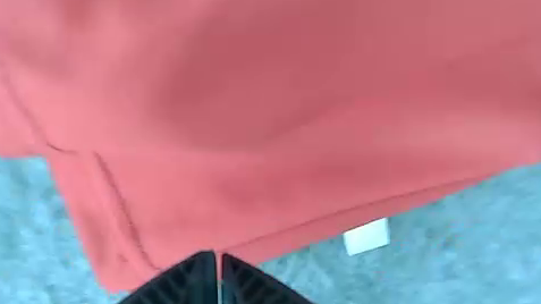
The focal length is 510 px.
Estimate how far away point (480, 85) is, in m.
0.171
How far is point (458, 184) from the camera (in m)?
0.179
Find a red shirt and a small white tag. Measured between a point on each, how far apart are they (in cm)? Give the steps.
Red shirt: at (258, 78), depth ≈ 17.1 cm
Small white tag: at (366, 237), depth ≈ 18.4 cm
Difference in the image plane ≈ 6.7 cm
Depth difference = 18.4 - 17.1 = 1.3 cm
Total distance = √(difference in the image plane² + depth difference²) = √(6.7² + 1.3²) = 6.8 cm
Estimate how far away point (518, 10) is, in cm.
16.6
